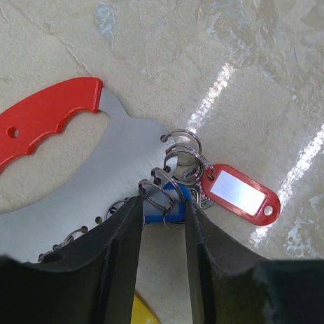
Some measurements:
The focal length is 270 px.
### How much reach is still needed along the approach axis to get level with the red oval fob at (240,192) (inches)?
0.4in

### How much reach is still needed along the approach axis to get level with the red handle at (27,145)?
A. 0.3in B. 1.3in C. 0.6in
B

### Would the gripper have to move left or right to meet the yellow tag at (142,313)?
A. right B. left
B

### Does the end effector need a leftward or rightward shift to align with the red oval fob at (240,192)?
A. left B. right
B

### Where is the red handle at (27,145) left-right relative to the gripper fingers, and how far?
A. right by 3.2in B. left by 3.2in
B

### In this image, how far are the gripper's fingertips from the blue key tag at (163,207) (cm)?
1.0cm

